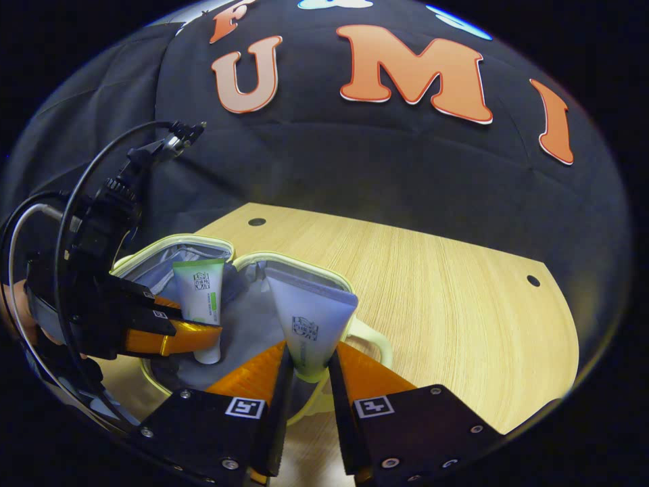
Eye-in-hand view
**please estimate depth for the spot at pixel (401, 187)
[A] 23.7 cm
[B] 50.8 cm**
B

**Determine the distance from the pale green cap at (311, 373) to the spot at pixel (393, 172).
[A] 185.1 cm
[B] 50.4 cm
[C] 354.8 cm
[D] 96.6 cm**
B

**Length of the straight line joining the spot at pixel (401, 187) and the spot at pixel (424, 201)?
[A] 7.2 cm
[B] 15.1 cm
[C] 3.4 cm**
A

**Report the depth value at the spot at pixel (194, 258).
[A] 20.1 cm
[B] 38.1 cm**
B

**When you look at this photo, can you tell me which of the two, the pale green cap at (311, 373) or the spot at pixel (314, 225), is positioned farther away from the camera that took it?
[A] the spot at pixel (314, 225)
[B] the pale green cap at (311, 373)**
A

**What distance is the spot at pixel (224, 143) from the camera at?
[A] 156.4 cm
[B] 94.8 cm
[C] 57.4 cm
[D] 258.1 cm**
C

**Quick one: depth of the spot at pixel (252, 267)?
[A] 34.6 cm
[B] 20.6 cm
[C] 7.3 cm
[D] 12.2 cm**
A

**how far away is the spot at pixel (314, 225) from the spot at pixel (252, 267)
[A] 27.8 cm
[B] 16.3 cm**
A

